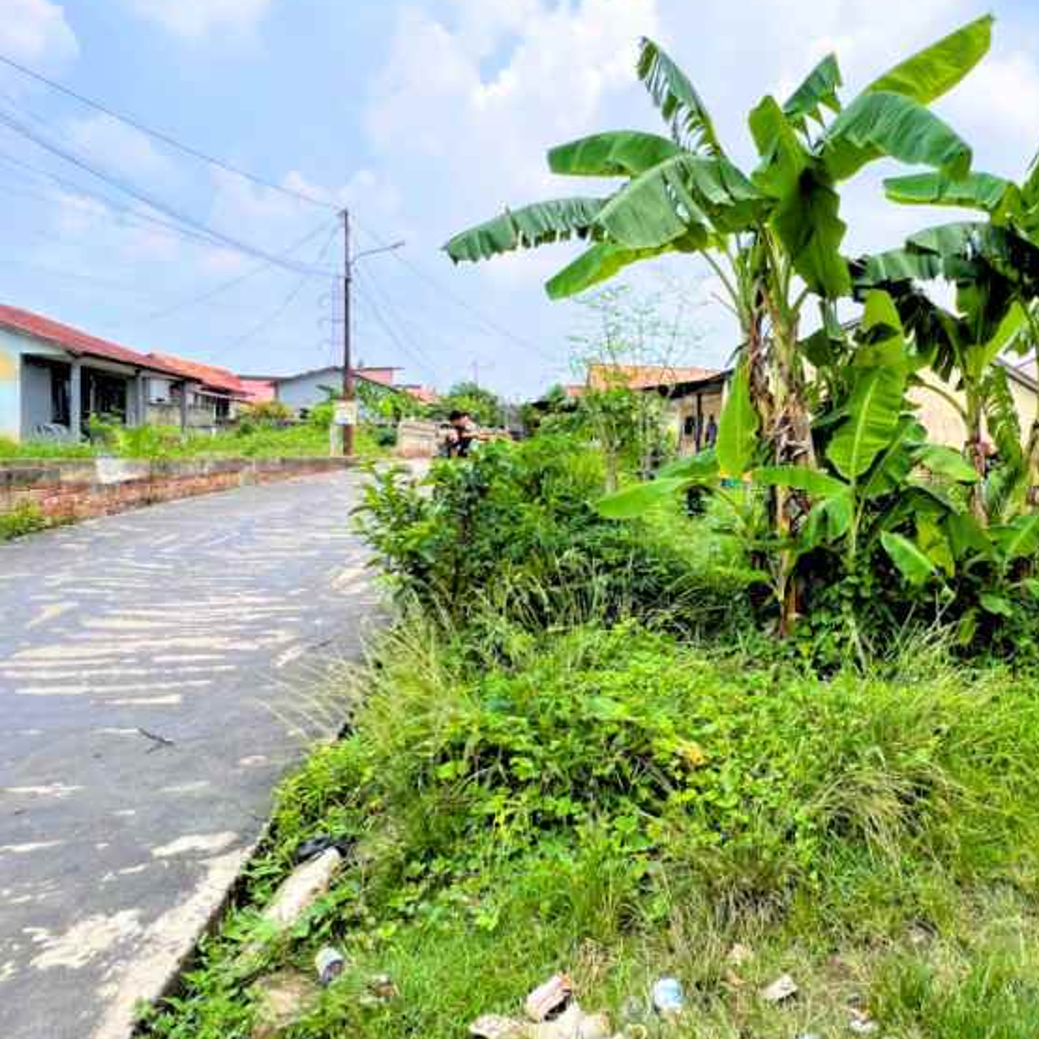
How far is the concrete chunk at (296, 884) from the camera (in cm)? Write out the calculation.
Endpoints: (338, 849), (266, 925)
Physical size ≈ 34.4 cm
Size in the image = √((338 − 266)² + (925 − 849)²) = 105 px
Focal length ≈ 740 px
Distance = focal length × physical size / size in the image = 740 × 34.4 / 105 = 242.4 cm
